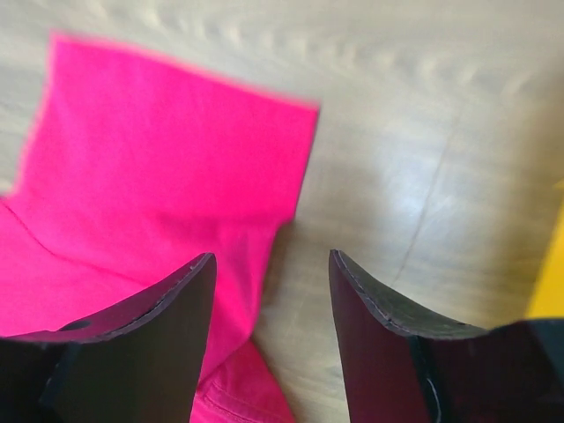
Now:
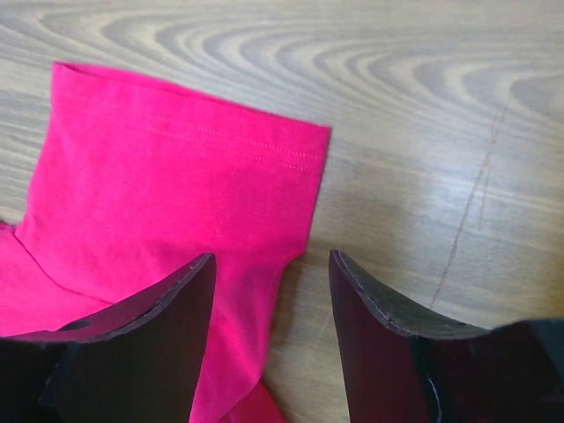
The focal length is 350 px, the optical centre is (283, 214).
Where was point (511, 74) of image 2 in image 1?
[474, 64]
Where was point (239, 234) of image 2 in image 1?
[233, 203]
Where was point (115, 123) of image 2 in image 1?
[115, 98]
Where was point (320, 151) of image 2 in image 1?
[309, 127]
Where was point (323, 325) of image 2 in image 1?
[309, 285]
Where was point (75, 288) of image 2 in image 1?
[70, 257]
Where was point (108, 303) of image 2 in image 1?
[104, 271]
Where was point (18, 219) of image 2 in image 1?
[7, 189]
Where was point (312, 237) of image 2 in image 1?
[300, 206]
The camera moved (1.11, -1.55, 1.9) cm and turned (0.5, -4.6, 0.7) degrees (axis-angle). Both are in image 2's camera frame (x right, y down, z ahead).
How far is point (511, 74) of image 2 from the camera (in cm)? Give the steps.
In image 1: (474, 64)
Lens distortion: small
Without the rotation = (474, 64) rotated by (-0.5, 4.6, -0.7) degrees = (509, 58)
Parallax in y = 58 - 74 = -16 px
Pixels from centre = 58 - 214 = -156 px
Depth = (focal length * move down - pixels from centre * move ahead) / parallax = (350 * (-1.55) - (-156) * 1.9) / (-16) = (-542.5 - (-296.4)) / (-16) = -246.1 / (-16) = 15.4 cm
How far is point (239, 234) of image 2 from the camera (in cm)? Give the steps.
In image 1: (233, 203)
Lens distortion: small
Without the rotation = (233, 203) rotated by (-0.5, 4.6, -0.7) degrees = (261, 207)
Parallax in y = 207 - 234 = -27 px
Pixels from centre = 207 - 214 = -7 px
Depth = (focal length * move down - pixels from centre * move ahead) / parallax = (350 * (-1.55) - (-7) * 1.9) / (-27) = (-542.5 - (-13.3)) / (-27) = -529.2 / (-27) = 19.6 cm
